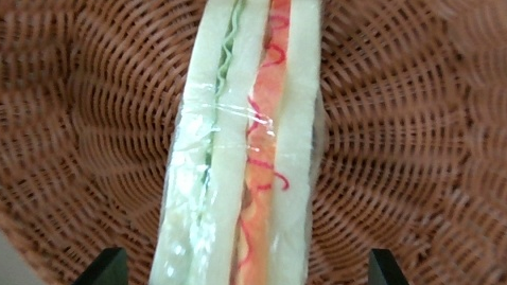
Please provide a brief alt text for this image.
Plastic-wrapped sandwich in a woven basket
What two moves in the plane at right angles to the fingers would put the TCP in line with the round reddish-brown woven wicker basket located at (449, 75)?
right by 9.2cm, up by 6.9cm
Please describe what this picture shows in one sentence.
A sandwich, possibly a toy, with white bread and green, orange and red filling, wrapped in clear plastic, lies in a brown woven basket, with dark gripper tips visible at the bottom edge.
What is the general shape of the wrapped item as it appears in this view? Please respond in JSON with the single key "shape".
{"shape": "long and roughly rectangular"}
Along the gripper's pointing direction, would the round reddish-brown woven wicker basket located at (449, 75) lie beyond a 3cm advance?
yep
